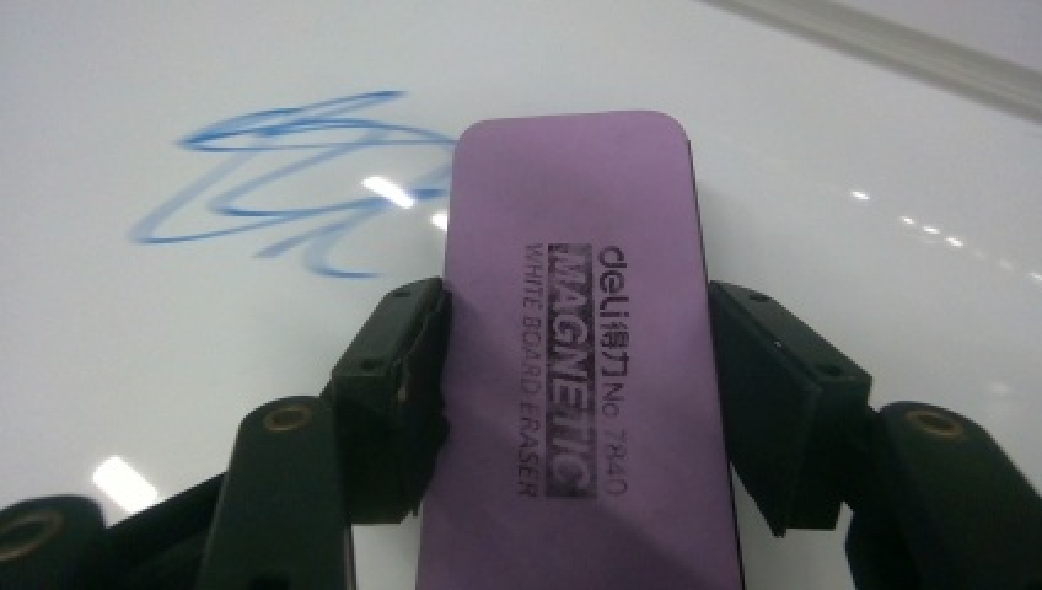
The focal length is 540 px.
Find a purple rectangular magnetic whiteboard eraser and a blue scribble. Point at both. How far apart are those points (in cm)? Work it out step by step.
Purple rectangular magnetic whiteboard eraser: pixel (576, 502), depth ≈ 7.6 cm
Blue scribble: pixel (320, 129), depth ≈ 15.4 cm
Offset across the image ≈ 10.2 cm
Depth offset = 15.4 − 7.6 = 7.8 cm
Total distance = √(offset across the image² + depth offset²) = √(10.2² + 7.8²) = 12.8 cm
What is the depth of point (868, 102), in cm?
15.2
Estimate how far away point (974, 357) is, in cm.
12.3
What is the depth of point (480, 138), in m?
0.098
